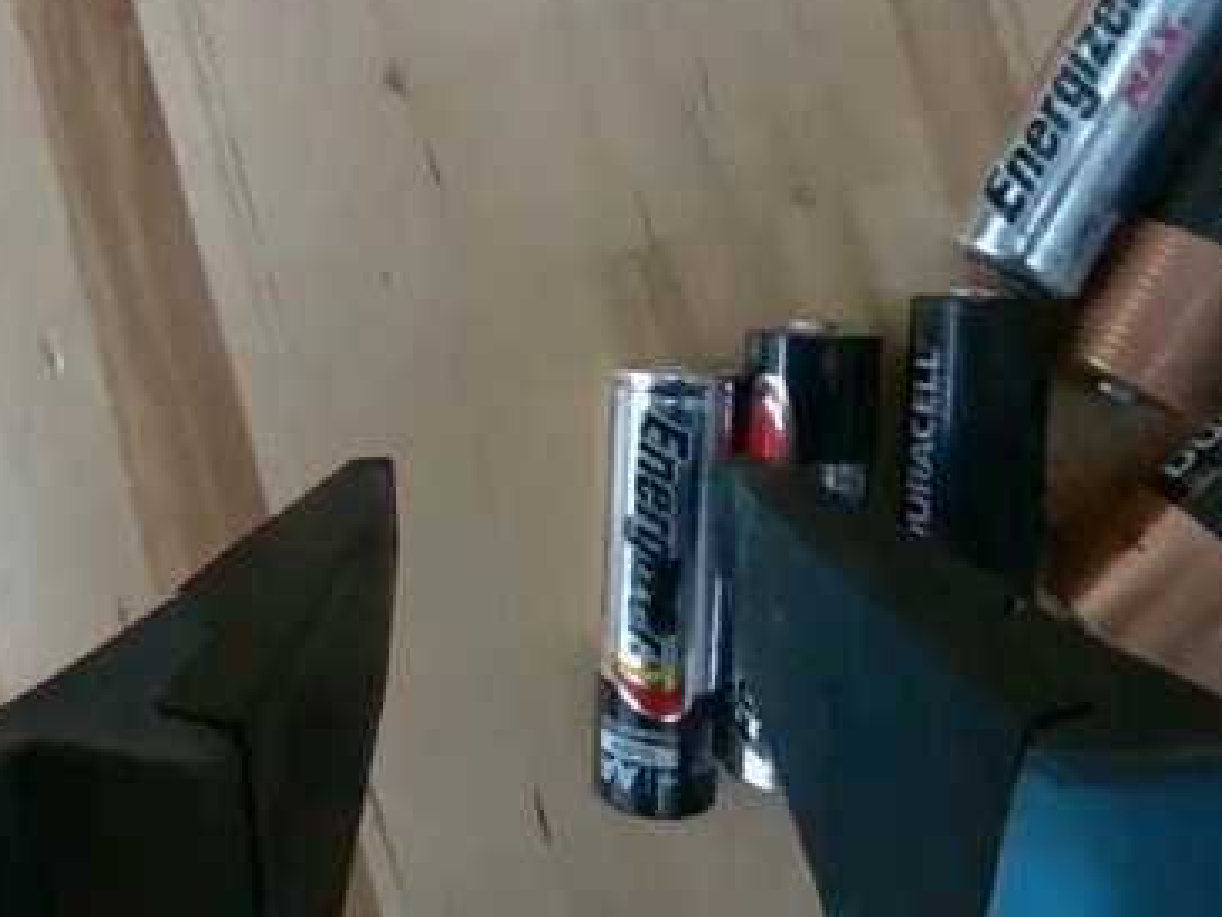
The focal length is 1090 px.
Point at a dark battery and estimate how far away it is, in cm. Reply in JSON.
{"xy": [978, 330], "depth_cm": 11.0}
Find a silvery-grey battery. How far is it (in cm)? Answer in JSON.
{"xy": [1149, 28], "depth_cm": 10.7}
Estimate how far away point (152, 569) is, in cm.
14.1
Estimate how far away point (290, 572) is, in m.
0.078
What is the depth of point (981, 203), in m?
0.116
